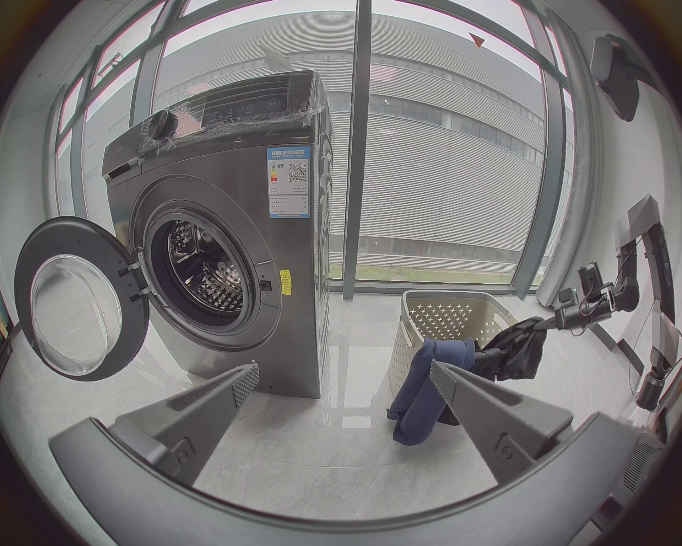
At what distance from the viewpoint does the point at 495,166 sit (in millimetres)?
852

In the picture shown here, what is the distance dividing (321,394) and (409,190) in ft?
3.558

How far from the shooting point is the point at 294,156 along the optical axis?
0.241m

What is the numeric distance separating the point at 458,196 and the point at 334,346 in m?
1.119

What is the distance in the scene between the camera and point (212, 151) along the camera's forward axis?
9.04 inches

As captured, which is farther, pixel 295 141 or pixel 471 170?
pixel 471 170

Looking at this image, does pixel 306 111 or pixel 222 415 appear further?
pixel 306 111

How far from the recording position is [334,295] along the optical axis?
1.170m

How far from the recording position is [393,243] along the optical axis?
1.129m

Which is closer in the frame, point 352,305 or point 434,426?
point 434,426

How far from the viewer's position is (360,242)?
3.699 feet

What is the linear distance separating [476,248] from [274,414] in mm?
1515

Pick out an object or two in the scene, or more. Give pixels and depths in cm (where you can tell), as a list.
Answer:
- washing machine [235,235]: 30.9 cm
- perforated metal drum [203,267]

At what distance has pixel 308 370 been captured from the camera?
18.55 inches

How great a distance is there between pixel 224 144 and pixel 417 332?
0.542m

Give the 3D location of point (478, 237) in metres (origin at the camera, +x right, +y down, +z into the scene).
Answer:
(0.982, -0.248, 1.099)

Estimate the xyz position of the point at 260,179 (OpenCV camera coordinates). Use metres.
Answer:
(-0.124, -0.146, 0.256)

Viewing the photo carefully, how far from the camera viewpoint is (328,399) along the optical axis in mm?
574
